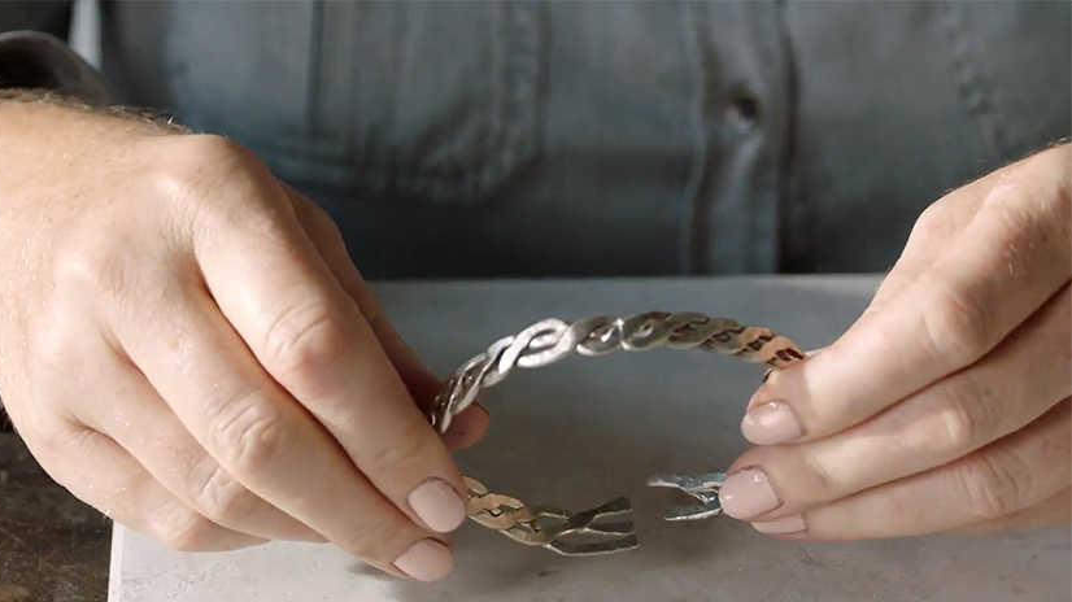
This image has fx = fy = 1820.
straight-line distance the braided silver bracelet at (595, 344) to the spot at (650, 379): 12.4 centimeters
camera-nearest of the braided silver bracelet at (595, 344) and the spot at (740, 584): the braided silver bracelet at (595, 344)
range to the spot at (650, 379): 45.8 centimeters
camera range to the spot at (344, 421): 34.3 centimeters
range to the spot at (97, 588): 39.1 centimeters
